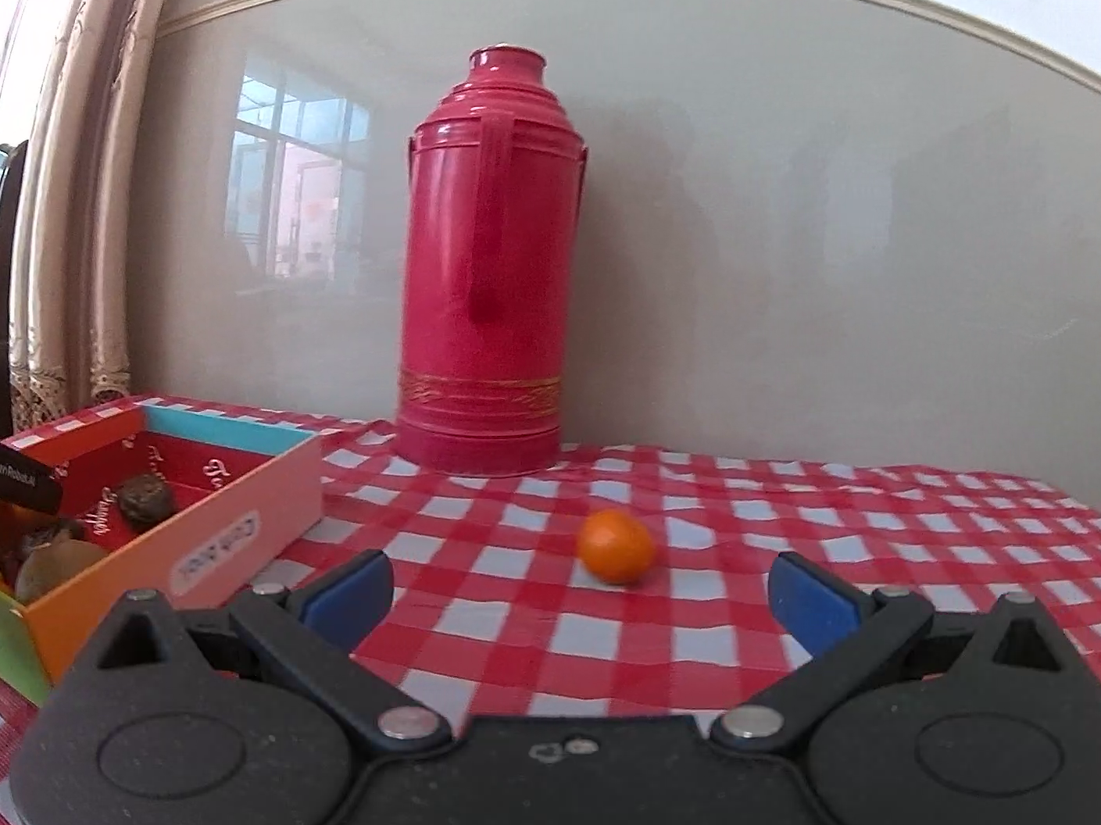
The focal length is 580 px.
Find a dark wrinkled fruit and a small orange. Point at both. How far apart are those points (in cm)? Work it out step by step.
Dark wrinkled fruit: pixel (143, 496), depth ≈ 27.5 cm
Small orange: pixel (616, 549), depth ≈ 29.6 cm
Gap across the image ≈ 28.3 cm
Depth gap = 29.6 - 27.5 = 2.1 cm
Distance = √(gap across the image² + depth gap²) = √(28.3² + 2.1²) = 28.4 cm
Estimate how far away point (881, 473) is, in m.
0.531
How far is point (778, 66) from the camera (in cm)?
50.1
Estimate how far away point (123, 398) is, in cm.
54.5
